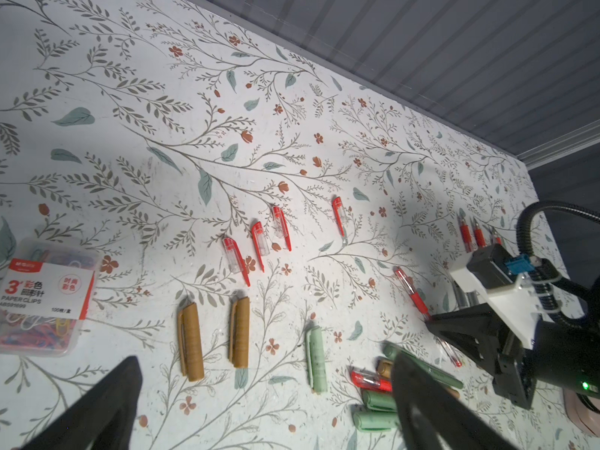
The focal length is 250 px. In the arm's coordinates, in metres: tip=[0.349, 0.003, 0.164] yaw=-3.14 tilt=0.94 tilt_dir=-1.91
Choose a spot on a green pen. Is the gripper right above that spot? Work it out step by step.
Green pen: pixel (312, 338)
Spot straight below the gripper: (195, 351)
Gap right in the picture: about 0.120 m
Gap up in the picture: about 0.009 m
Picture right, in the arm's axes = (cos(yaw), sin(yaw)) = (cos(-3.14), sin(-3.14)) = (-1.000, -0.002)
Picture up, in the arm's axes = (-sin(yaw), cos(yaw)) = (0.002, -1.000)
Move = gap right * picture right + gap up * picture up = 0.120 * (-1.000, -0.002) + 0.009 * (0.002, -1.000) = (-0.120, -0.009) m
Target = tip + move = (0.349, 0.003) + (-0.120, -0.009) = (0.229, -0.006) m
Length of the move = sqrt((-0.120)^2 + (-0.009)^2) = 0.120 m
Lined up (within 0.02 m)? 0.120 >= 0.02, so no
